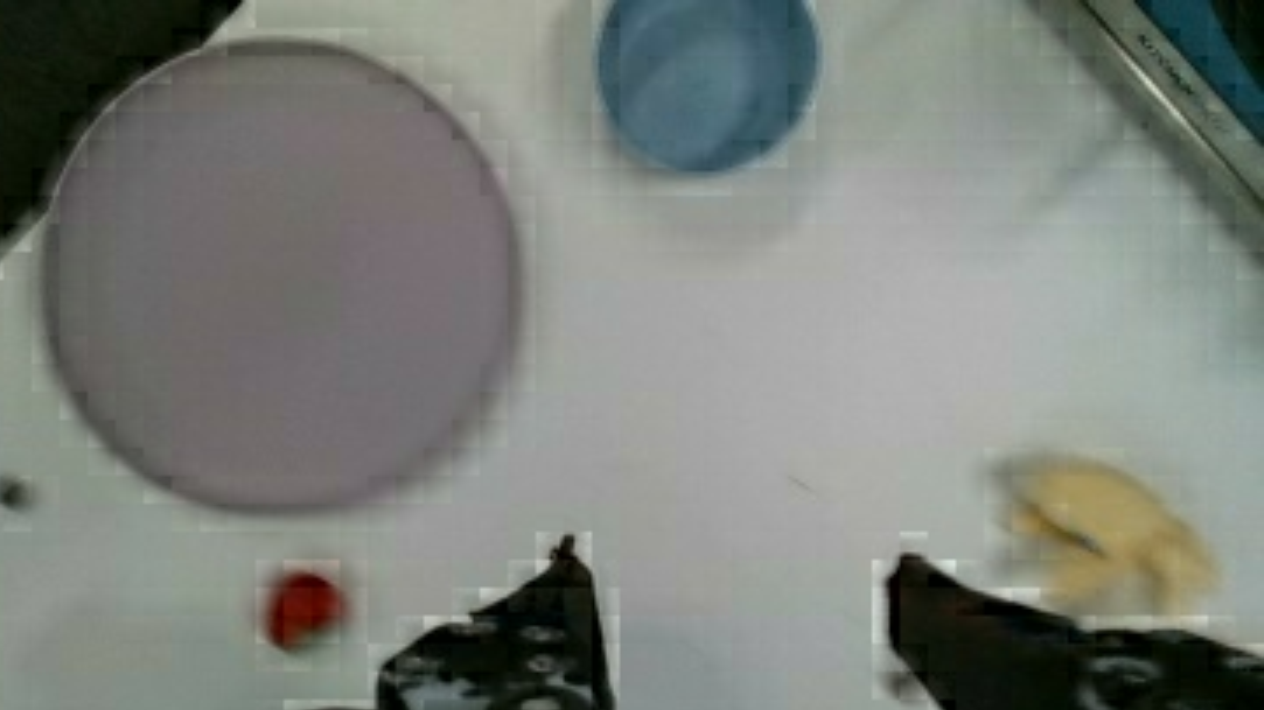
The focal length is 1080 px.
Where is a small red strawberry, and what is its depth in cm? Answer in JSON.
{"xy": [302, 610], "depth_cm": 53.5}
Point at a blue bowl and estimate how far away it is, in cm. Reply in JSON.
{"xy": [709, 82], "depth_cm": 53.7}
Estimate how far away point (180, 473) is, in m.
0.519
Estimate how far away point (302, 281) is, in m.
0.521
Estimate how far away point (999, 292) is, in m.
0.545
